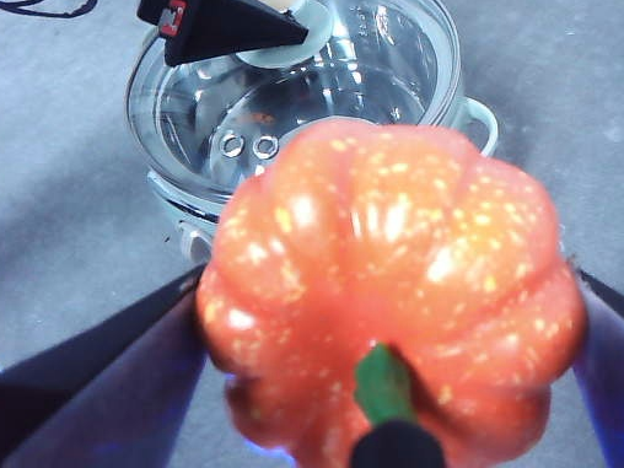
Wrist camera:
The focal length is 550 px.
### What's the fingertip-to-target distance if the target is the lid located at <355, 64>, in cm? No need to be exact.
Close to 39 centimetres.

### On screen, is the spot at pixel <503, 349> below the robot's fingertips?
Yes.

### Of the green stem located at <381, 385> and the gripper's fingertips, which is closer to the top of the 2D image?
The gripper's fingertips are nearer the top of the 2D image than the green stem located at <381, 385>.

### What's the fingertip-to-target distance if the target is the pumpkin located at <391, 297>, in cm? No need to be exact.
Close to 4 centimetres.

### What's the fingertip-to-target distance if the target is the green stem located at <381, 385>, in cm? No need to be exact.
Close to 5 centimetres.

